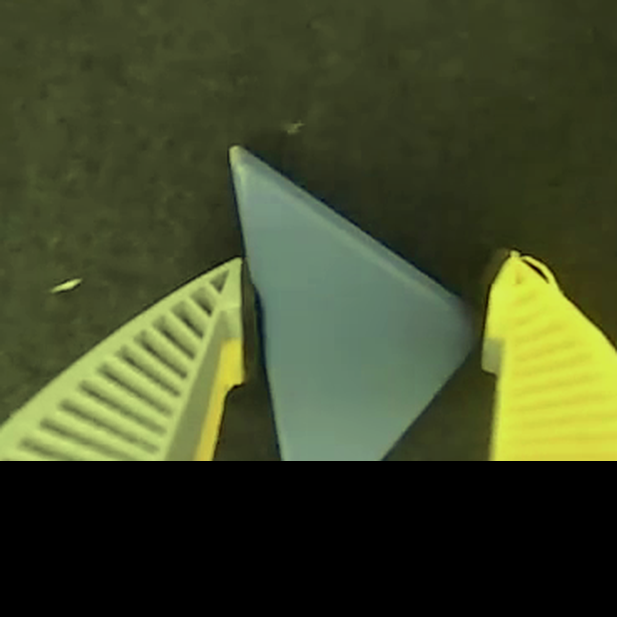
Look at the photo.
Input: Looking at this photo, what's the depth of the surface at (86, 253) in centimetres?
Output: Roughly 11.5 cm
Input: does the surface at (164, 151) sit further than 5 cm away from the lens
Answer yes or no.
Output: Yes
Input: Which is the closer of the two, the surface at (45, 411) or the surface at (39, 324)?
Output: The surface at (45, 411)
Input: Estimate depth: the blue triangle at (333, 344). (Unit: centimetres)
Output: Roughly 11.3 cm
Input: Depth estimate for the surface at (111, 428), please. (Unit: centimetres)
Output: Roughly 9.1 cm
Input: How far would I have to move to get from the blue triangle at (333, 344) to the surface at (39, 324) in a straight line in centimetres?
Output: Roughly 4.6 cm
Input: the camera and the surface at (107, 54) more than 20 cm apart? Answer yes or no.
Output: No
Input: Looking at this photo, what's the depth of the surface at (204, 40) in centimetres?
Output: Roughly 10.5 cm
